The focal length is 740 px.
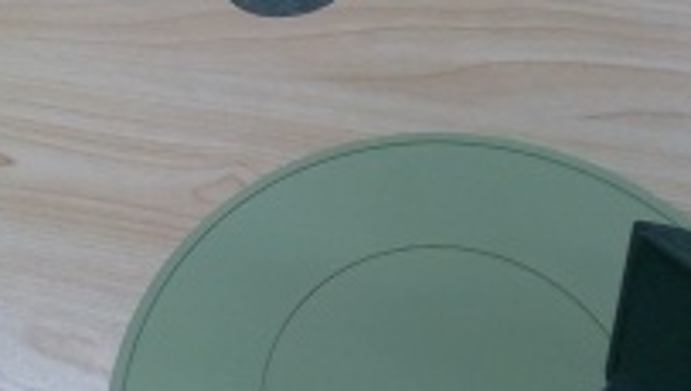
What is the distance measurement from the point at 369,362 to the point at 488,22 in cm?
12.6

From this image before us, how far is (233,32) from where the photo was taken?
25.4cm

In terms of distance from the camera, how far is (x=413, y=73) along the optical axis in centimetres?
23.9

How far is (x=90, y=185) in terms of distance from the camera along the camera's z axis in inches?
8.63

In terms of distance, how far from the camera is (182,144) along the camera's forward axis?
0.743ft

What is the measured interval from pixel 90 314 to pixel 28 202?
47mm

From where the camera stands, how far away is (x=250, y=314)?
7.35 inches

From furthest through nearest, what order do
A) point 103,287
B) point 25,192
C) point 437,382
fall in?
point 25,192 > point 103,287 > point 437,382

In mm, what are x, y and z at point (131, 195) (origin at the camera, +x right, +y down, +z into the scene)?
(-65, 0, 216)

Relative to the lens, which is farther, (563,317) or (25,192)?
(25,192)

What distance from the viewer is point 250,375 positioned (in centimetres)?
17.7

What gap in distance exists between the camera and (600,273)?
0.191 metres

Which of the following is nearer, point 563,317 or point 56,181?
point 563,317

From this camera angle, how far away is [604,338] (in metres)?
0.181

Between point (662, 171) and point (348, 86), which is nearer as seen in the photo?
point (662, 171)

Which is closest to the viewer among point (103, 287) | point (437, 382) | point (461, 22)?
point (437, 382)

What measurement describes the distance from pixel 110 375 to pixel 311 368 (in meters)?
0.052

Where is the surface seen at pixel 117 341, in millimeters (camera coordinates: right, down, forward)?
(-60, 39, 189)

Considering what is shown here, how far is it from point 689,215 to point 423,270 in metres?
0.071

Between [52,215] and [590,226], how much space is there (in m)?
0.150

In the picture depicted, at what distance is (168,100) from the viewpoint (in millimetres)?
238

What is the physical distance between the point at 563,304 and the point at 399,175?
0.179ft

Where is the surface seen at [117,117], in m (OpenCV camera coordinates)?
(-0.075, -0.026, 0.235)
